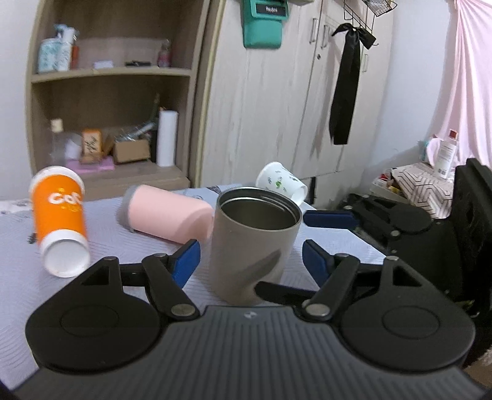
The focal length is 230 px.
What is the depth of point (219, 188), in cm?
46.1
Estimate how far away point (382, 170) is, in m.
1.27
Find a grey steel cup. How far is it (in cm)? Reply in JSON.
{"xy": [252, 246], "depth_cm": 17.5}
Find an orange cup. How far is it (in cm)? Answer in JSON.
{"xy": [60, 218], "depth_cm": 18.3}
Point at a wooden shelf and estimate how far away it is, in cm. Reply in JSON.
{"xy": [108, 123], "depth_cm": 72.8}
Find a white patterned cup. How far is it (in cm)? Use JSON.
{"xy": [281, 181], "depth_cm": 42.3}
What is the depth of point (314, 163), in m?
0.98
